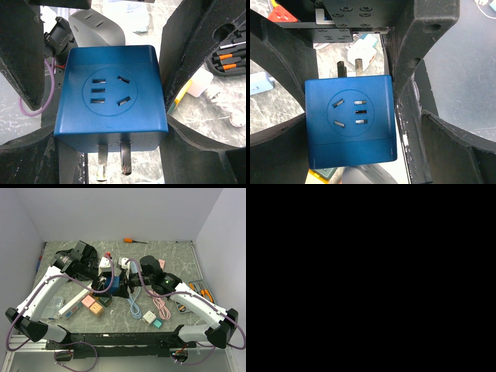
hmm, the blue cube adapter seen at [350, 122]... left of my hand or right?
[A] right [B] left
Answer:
B
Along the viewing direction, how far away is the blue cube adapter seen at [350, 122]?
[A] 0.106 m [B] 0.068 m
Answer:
A
